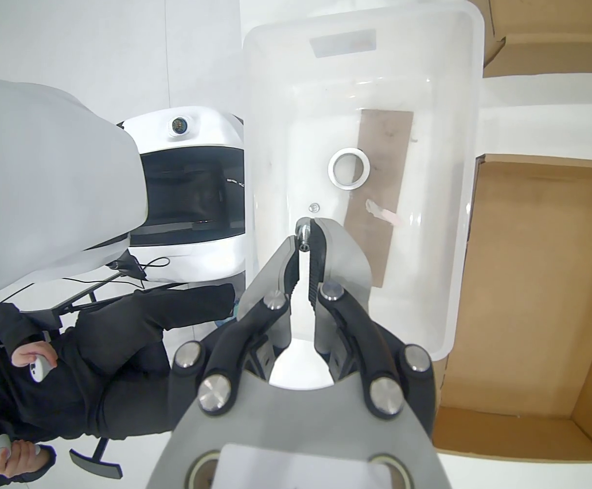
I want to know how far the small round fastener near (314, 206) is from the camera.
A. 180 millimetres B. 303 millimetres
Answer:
B. 303 millimetres
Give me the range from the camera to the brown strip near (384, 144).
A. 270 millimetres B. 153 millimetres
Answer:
A. 270 millimetres
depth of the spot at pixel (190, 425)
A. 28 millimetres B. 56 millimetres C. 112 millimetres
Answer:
B. 56 millimetres
